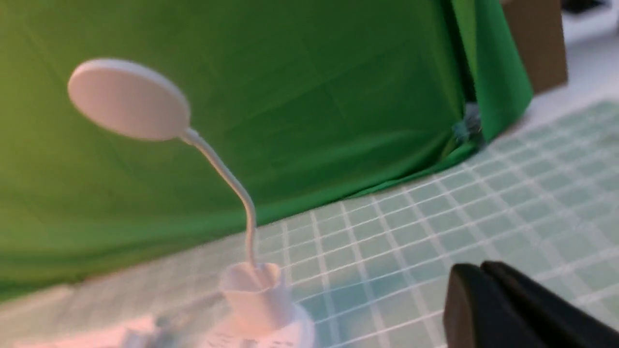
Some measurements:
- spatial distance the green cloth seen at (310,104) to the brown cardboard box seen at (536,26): 39.3 centimeters
